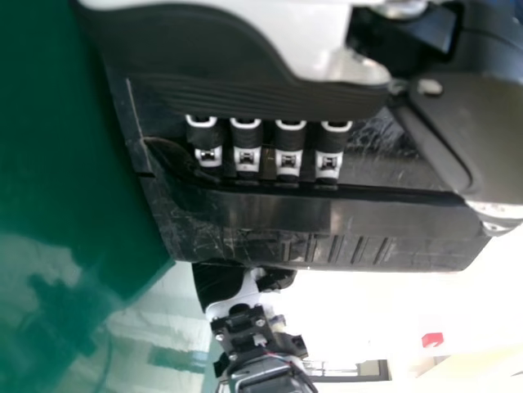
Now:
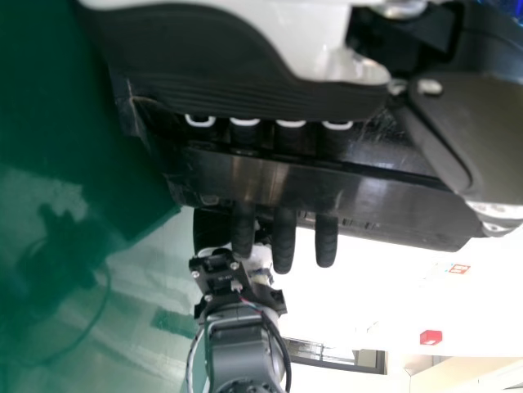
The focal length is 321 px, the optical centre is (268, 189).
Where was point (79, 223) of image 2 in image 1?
[73, 289]
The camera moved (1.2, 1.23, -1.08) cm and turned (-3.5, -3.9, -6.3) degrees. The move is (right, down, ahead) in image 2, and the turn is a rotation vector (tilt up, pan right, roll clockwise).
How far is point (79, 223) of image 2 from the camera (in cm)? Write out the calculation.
Same point in image 1: (73, 289)
Lens distortion: too large to triangulate
Depth ≈ 16.4 cm
